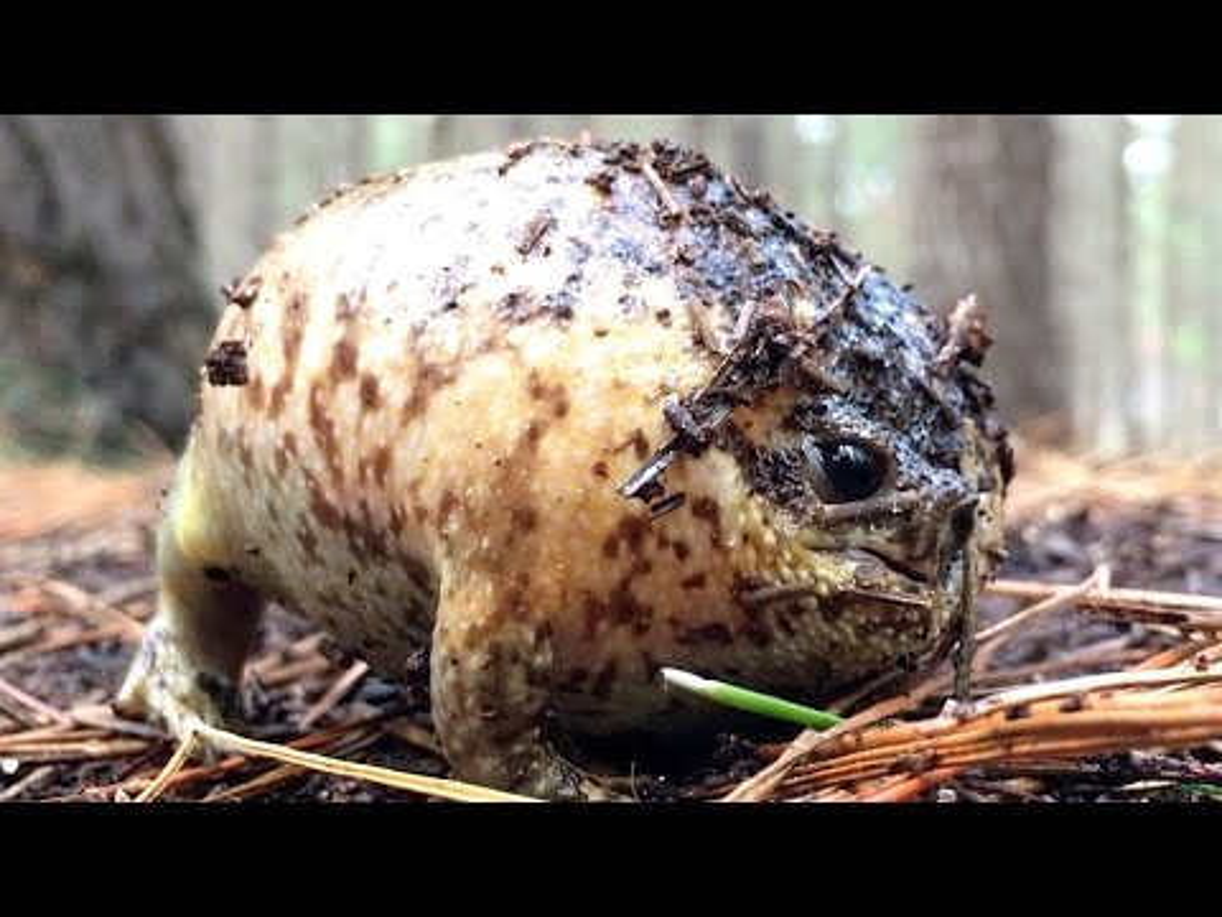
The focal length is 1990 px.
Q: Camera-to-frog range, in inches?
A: around 4.1 in
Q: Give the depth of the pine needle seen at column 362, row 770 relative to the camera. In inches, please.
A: around 4.3 in
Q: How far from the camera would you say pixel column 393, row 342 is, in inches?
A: around 4.4 in
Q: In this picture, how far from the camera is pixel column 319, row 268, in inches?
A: around 4.7 in
